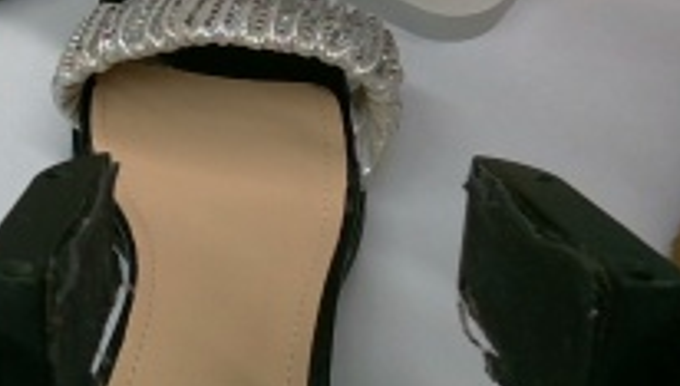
Tell me the distance between the camera and point (206,268). No need to be exact.

around 0.17 m

depth from camera for point (282,318)
No need to be exact.

around 0.16 m

Point (473,84): more than 0.1 m from the lens or not? True or false?

true

Which object lies further away from the lens, point (407,311) or point (37,4)?

point (37,4)

